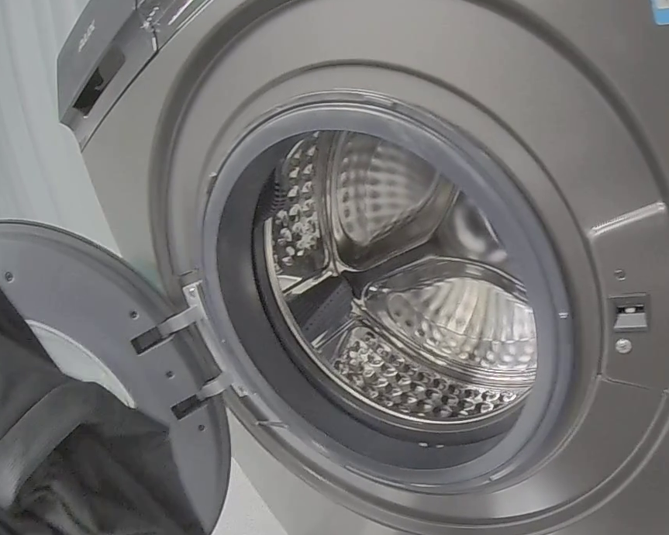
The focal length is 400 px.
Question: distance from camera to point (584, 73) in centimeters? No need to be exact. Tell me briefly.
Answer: 16 cm.

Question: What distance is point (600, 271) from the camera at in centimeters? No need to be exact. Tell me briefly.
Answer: About 18 cm from the camera.

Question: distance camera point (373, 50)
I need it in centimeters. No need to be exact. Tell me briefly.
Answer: 22 cm from the camera.

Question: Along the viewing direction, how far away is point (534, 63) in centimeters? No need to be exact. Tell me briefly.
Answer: Estimated at 17 cm.

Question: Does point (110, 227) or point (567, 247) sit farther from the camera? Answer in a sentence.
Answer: The more distant is point (110, 227).

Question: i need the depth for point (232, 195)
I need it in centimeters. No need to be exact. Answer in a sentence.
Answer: The depth is 33 cm.

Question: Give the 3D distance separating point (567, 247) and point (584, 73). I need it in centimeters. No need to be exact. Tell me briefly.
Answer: About 9 cm, straight-line.

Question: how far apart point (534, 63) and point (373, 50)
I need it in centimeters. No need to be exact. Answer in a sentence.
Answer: The distance is about 9 cm.

